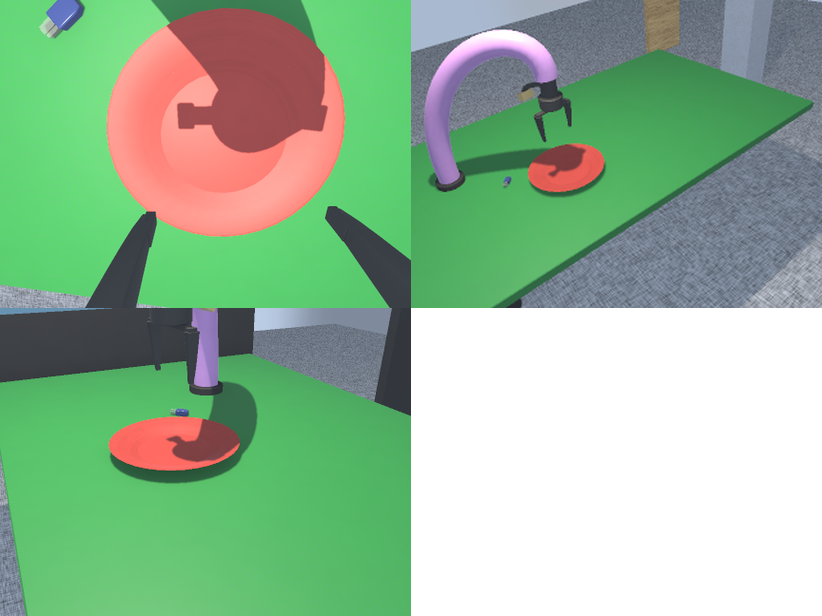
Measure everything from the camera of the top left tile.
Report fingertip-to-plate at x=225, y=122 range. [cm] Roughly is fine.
14 cm.
